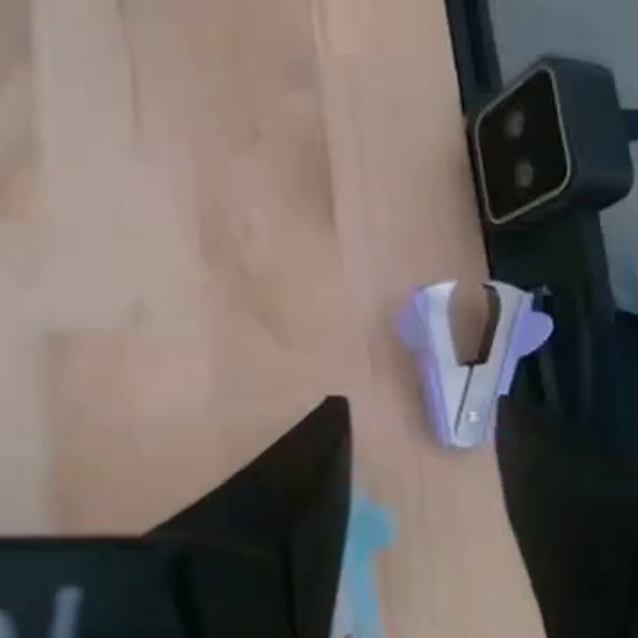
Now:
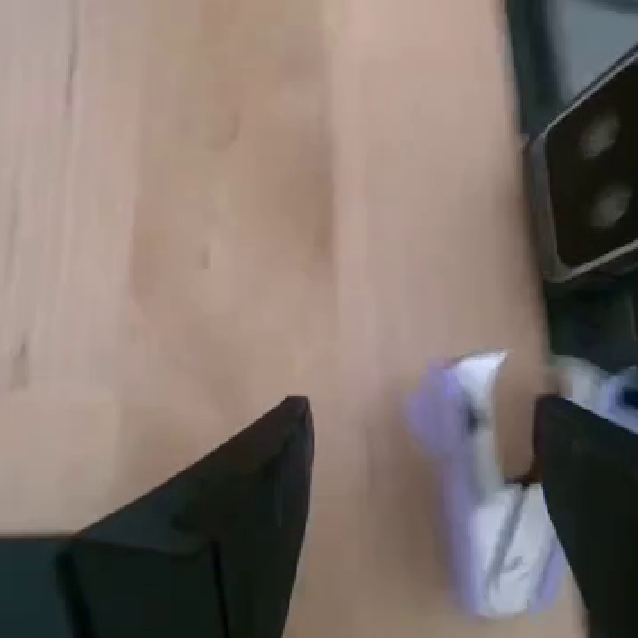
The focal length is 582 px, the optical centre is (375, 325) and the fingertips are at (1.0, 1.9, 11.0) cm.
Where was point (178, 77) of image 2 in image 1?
[210, 95]
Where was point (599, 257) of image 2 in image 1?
[514, 210]
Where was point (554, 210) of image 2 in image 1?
[485, 177]
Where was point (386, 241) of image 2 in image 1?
[371, 205]
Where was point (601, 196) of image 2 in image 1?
[517, 165]
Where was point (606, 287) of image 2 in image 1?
[523, 229]
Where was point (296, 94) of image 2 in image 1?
[298, 99]
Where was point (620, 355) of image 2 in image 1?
[534, 274]
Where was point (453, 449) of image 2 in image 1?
[426, 344]
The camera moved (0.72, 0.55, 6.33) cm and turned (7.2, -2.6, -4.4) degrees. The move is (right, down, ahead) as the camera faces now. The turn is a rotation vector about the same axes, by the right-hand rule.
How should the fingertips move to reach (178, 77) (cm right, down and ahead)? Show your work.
Match in image 1: (210, 95)
Lens distortion: small
With the camera's turn undone = (210, 95) rotated by (-7.2, 2.6, 4.4) degrees = (259, 168)
Parallax in y = 168 - 77 = 91 px
Pixels from centre = 168 - 325 = -157 px
Depth = (focal length * move down - pixels from centre * move ahead) / parallax = (582 * 0.55 - (-157) * 6.33) / 91 = (320.1 - (-993.81)) / 91 = 1313.91 / 91 = 14.4 cm
Right of the camera = (x - centre x) * depth / focal length = (178 - 375) * 14.4 / 582 = -4.9 cm
Down from the camera = (y - centre y) * depth / focal length = (77 - 325) * 14.4 / 582 = -6.1 cm
Offset = (right, down, depth) - fingertips = (-4.9, -6.1, 14.4) - (1.0, 1.9, 11.0) = (-5.9, -8.0, 3.4) cm
Between the fingers? no
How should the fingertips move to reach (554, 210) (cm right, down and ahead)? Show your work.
Match in image 1: (485, 177)
Lens distortion: small
With the camera's turn undone = (485, 177) rotated by (-7.2, 2.6, 4.4) degrees = (518, 261)
Parallax in y = 261 - 210 = 51 px
Pixels from centre = 261 - 325 = -64 px
Depth = (focal length * move down - pixels from centre * move ahead) / parallax = (582 * 0.55 - (-64) * 6.33) / 51 = (320.1 - (-405.12)) / 51 = 725.22 / 51 = 14.2 cm
Right of the camera = (x - centre x) * depth / focal length = (554 - 375) * 14.2 / 582 = 4.4 cm
Down from the camera = (y - centre y) * depth / focal length = (210 - 325) * 14.2 / 582 = -2.8 cm
Offset = (right, down, depth) - fingertips = (4.4, -2.8, 14.2) - (1.0, 1.9, 11.0) = (3.4, -4.7, 3.2) cm
Between the fingers? no
